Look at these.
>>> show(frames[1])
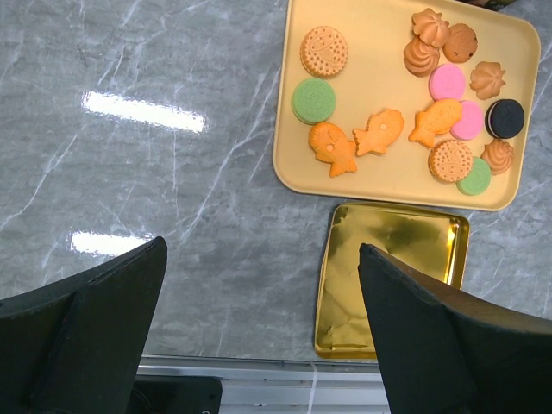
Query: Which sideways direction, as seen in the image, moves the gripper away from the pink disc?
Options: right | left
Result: left
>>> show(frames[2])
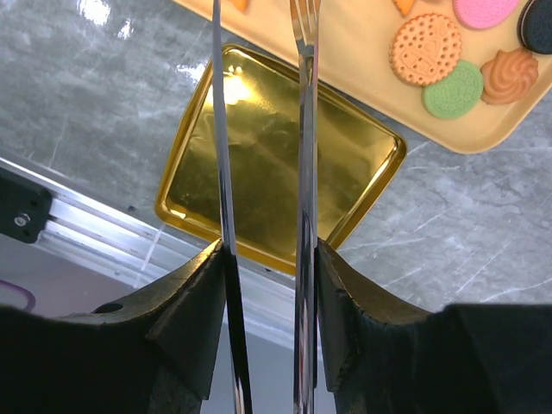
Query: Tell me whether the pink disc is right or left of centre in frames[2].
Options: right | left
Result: right
